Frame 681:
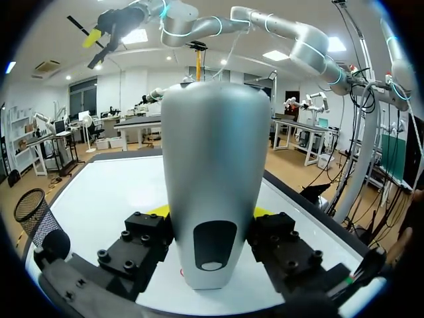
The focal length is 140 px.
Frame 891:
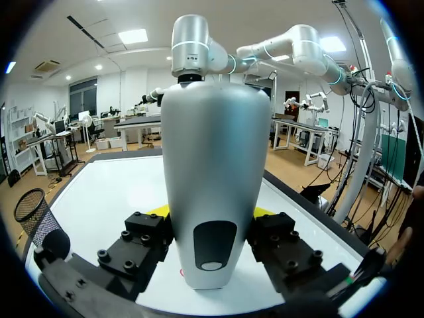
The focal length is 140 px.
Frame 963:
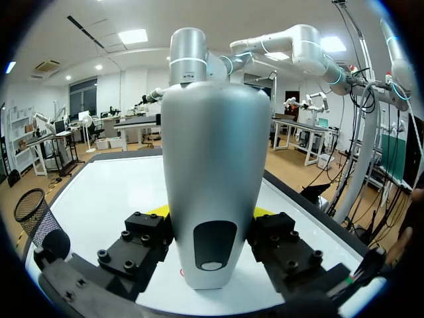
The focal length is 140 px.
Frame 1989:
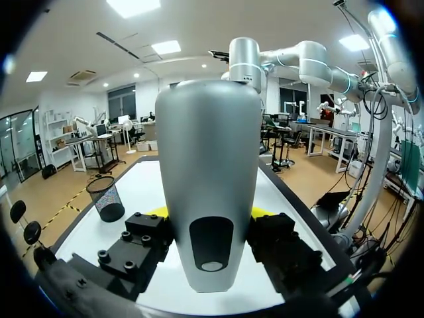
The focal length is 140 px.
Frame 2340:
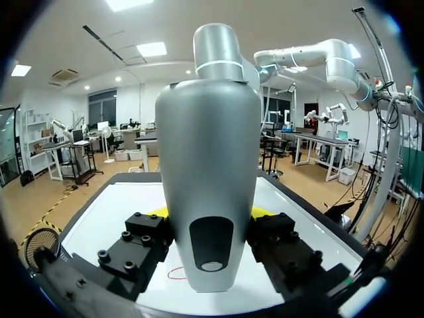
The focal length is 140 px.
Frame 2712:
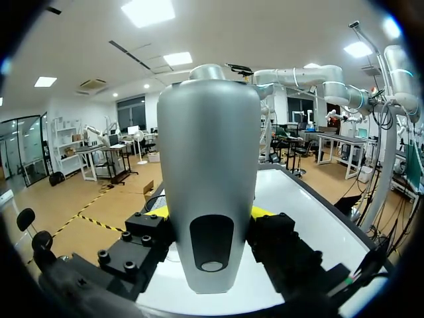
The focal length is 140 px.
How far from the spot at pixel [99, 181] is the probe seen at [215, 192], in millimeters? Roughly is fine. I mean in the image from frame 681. Roughly 398 millimeters.
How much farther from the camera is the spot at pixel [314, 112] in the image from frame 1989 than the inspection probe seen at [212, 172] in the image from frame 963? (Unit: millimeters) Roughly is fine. 4727 millimeters.
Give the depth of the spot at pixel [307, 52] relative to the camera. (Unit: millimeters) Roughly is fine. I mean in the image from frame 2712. Roughly 1910 millimeters.
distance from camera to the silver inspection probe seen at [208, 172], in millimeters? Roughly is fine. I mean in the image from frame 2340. Roughly 64 millimeters.
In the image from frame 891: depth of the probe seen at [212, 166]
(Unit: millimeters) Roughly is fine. Roughly 61 millimeters.
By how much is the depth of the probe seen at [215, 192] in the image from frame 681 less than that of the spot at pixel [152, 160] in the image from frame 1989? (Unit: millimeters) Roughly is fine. 641 millimeters.
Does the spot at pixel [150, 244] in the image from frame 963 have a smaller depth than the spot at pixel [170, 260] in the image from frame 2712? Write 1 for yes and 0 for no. 1
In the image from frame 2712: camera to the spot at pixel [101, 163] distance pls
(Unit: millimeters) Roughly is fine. Roughly 2481 millimeters.
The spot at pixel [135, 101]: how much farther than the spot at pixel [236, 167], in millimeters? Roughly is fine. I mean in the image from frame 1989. Roughly 4889 millimeters.
